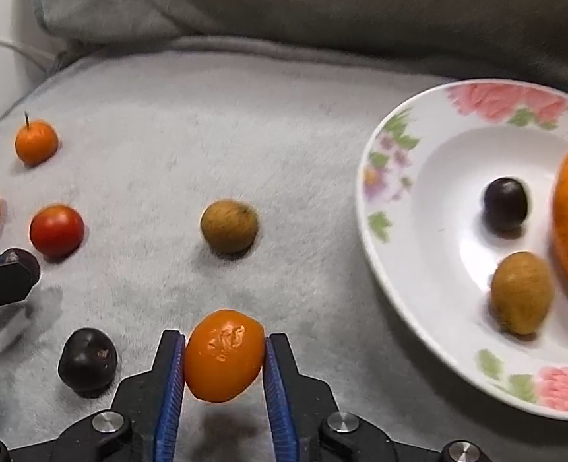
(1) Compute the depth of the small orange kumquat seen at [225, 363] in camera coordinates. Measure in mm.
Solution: about 114 mm
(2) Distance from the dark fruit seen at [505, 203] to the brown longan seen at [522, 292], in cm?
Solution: about 4.8 cm
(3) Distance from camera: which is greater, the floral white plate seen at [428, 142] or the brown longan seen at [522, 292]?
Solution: the floral white plate
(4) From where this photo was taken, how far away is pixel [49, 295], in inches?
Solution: about 7.5 in
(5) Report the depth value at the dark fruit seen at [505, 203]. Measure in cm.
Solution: about 16.0 cm
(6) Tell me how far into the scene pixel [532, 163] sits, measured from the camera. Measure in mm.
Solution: about 188 mm
